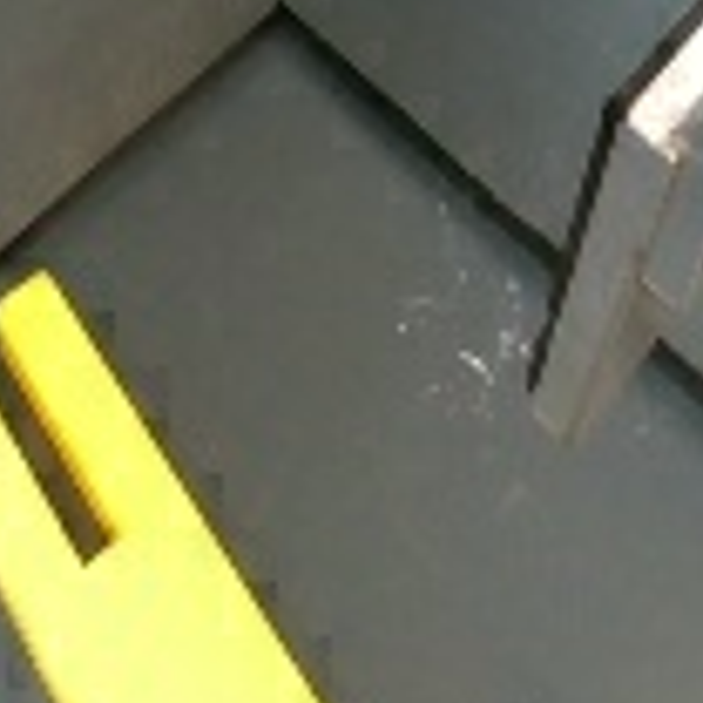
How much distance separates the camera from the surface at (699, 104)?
around 0.109 m
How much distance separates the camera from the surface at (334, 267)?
around 0.362 m
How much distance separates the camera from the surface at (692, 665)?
around 0.309 m
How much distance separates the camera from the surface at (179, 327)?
around 0.346 m
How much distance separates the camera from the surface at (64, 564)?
around 0.284 m
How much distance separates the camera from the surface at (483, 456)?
around 0.334 m
